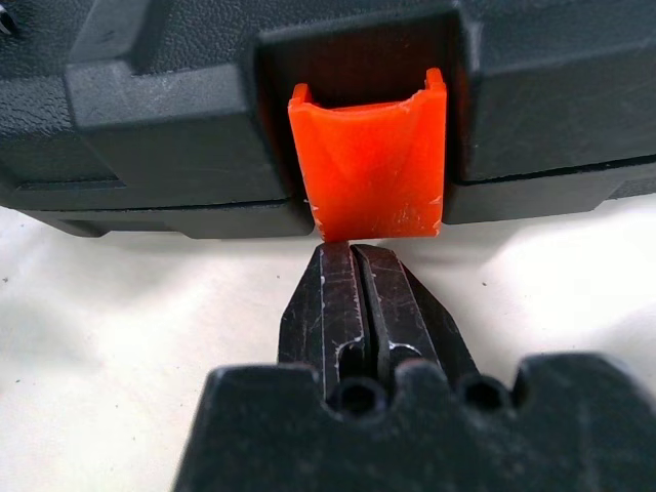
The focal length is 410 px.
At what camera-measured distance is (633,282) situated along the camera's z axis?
98 mm

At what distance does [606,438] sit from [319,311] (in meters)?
0.046

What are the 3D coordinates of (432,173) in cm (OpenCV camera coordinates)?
(2.2, -1.4, 8.1)

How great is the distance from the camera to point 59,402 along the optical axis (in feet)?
0.378

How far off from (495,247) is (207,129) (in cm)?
7.9

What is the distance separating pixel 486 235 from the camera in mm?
111

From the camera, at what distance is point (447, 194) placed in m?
0.093

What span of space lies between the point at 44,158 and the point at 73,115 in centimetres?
1.9

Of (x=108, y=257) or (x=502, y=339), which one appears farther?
(x=108, y=257)

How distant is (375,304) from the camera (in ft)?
0.264

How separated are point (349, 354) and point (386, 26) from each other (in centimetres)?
5.3

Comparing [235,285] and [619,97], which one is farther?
[235,285]

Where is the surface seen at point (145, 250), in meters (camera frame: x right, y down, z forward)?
(-0.059, 0.002, 0.133)

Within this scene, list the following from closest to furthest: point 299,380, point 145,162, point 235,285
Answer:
1. point 299,380
2. point 145,162
3. point 235,285

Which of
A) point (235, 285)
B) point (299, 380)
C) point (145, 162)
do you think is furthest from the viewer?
point (235, 285)

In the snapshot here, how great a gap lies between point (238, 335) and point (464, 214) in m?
0.068

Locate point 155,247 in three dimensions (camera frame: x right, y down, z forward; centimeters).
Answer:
(-5.5, 0.1, 13.2)

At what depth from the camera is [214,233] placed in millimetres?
121

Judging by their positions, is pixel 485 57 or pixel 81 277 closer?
pixel 485 57

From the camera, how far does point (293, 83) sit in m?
0.074

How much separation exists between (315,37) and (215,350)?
8.4 cm

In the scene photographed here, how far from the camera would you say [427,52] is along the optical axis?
2.62 inches

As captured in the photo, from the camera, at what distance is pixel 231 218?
0.105 metres
